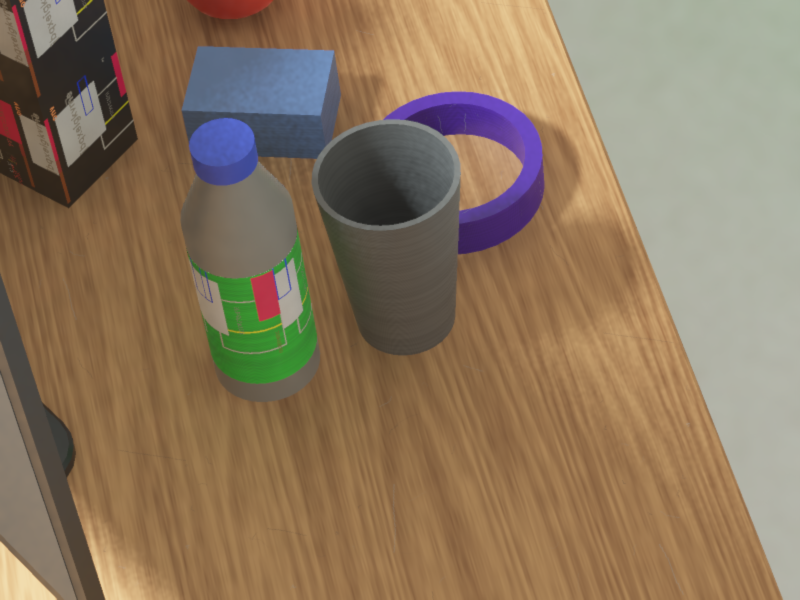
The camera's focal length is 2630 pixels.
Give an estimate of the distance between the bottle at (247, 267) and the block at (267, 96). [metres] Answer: Straight line: 0.19 m.
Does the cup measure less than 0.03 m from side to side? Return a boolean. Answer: False
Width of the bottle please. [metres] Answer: My estimate is 0.05 m.
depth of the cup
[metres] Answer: Close to 1.25 m.
